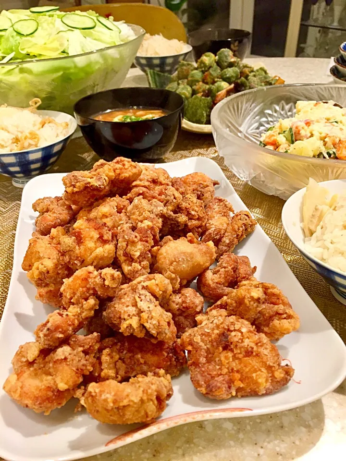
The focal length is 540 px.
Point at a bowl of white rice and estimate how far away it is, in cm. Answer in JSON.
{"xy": [161, 54], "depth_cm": 92.9}
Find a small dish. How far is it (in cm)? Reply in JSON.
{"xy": [131, 131], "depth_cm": 63.4}
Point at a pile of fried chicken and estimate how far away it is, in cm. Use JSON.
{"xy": [145, 297], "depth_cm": 44.9}
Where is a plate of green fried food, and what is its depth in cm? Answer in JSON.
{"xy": [210, 84], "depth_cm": 78.2}
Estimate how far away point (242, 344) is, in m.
0.44
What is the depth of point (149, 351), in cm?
44.4
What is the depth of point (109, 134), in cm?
63.7
